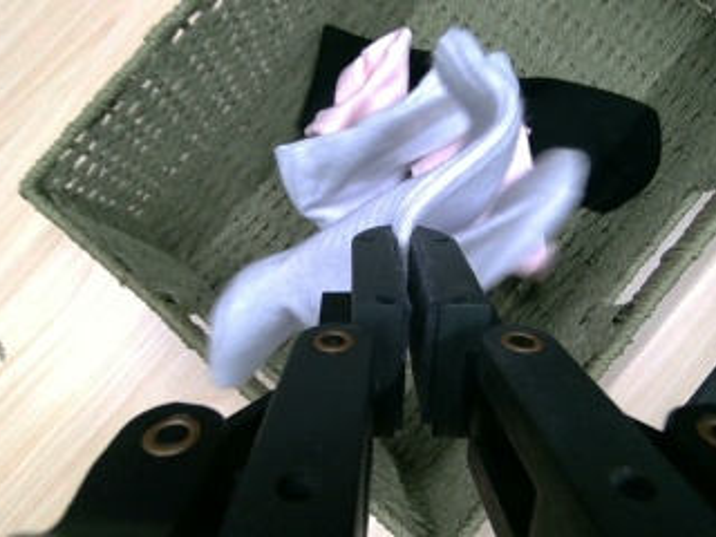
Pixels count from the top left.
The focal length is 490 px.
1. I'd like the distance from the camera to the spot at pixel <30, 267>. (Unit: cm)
It's 35.0 centimeters away.
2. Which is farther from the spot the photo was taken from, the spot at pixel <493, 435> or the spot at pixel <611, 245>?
My answer is the spot at pixel <611, 245>.
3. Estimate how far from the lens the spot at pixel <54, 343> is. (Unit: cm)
34.4 centimeters, roughly.
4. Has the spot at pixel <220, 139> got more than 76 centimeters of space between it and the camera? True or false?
false
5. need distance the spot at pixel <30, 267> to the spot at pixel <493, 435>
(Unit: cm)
approx 37.4 centimeters
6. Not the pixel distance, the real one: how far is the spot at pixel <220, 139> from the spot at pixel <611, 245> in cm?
Around 27.5 centimeters, point to point.
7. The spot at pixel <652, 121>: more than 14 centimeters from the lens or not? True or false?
true
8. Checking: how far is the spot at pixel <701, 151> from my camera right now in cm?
29.4 centimeters.
